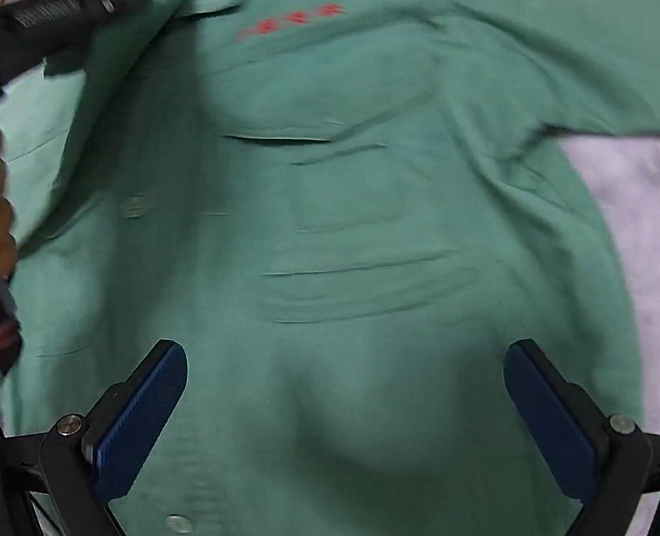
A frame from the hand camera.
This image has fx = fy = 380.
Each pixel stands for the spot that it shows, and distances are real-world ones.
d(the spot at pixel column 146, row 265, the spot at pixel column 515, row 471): 0.257 meters
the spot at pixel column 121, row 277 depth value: 0.239 meters
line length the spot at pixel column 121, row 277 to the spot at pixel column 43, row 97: 0.235 meters
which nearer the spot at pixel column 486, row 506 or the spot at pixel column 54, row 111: The spot at pixel column 486, row 506
